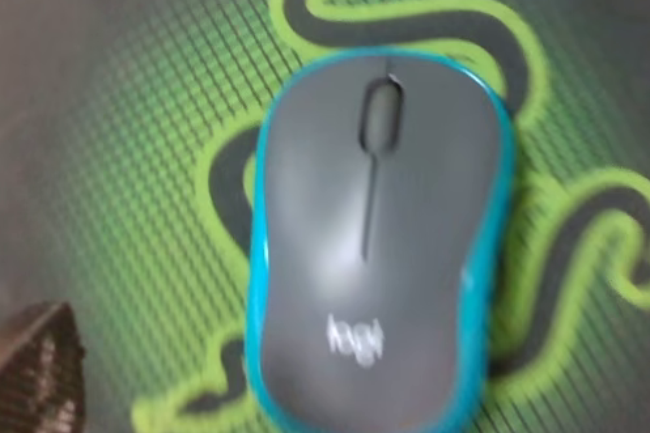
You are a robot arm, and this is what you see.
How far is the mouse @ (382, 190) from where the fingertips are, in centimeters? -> Something like 5.3 cm.
